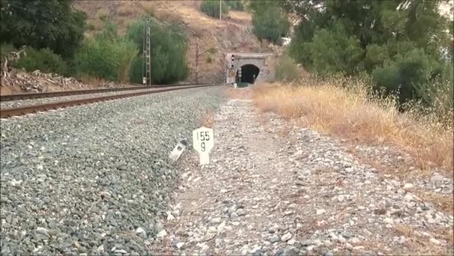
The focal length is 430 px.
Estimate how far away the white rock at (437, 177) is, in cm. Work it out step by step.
Edges: (430, 178), (443, 177)
Physical size: about 15.1 cm
Size in the image = sqrt((443 - 430)^2 + (178 - 177)^2) = 13 px
Distance from the camera = focal length * physical size / size in the image = 430 * 15.1 / 13 = 499.5 cm
